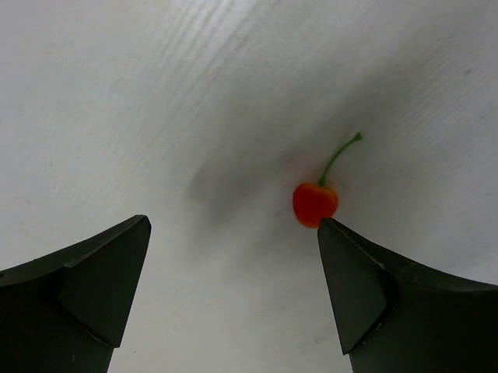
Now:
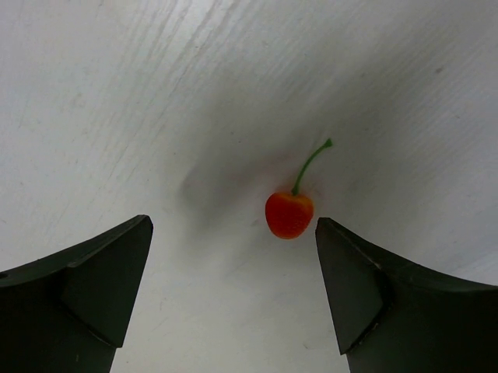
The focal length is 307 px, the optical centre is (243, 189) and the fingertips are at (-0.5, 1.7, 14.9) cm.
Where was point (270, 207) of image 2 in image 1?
[297, 197]
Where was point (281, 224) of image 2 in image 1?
[308, 214]
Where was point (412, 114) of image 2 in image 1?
[439, 113]
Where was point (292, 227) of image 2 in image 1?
[318, 216]
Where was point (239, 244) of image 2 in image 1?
[259, 234]
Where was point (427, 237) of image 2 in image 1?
[444, 234]
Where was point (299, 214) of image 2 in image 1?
[326, 204]
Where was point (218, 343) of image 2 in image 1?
[227, 334]
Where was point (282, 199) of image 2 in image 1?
[309, 189]
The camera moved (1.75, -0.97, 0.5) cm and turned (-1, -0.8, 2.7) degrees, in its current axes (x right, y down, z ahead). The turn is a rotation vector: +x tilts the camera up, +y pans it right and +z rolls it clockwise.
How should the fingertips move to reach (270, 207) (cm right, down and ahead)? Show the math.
In image 1: (297, 197)
Lens distortion: small
With the camera's turn undone = (297, 197) rotated by (1, 0.8, -2.7) degrees = (302, 189)
Parallax in x = 302 - 270 = 32 px
Pixels from centre = 302 - 243 = 59 px
Depth = (focal length * move right - pixels from centre * move ahead) / parallax = (307 * 1.75 - 59 * 0.5) / 32 = (537.25 - 29.5) / 32 = 507.75 / 32 = 15.9 cm
Right of the camera = (x - centre x) * depth / focal length = (270 - 243) * 15.9 / 307 = 1.4 cm
Down from the camera = (y - centre y) * depth / focal length = (207 - 189) * 15.9 / 307 = 0.9 cm
Offset = (right, down, depth) - fingertips = (1.4, 0.9, 15.9) - (-0.5, 1.7, 14.9) = (1.9, -0.8, 1.0) cm
Between the fingers? maybe
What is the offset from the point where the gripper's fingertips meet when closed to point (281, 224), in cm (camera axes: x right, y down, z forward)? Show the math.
In image 1: (308, 214)
Lens distortion: small
With the camera's turn undone = (308, 214) rotated by (1, 0.8, -2.7) degrees = (313, 205)
Parallax in x = 313 - 281 = 32 px
Pixels from centre = 313 - 243 = 70 px
Depth = (focal length * move right - pixels from centre * move ahead) / parallax = (307 * 1.75 - 70 * 0.5) / 32 = (537.25 - 35) / 32 = 502.25 / 32 = 15.7 cm
Right of the camera = (x - centre x) * depth / focal length = (281 - 243) * 15.7 / 307 = 1.9 cm
Down from the camera = (y - centre y) * depth / focal length = (224 - 189) * 15.7 / 307 = 1.8 cm
Offset = (right, down, depth) - fingertips = (1.9, 1.8, 15.7) - (-0.5, 1.7, 14.9) = (2.4, 0.1, 0.8) cm
Between the fingers? maybe
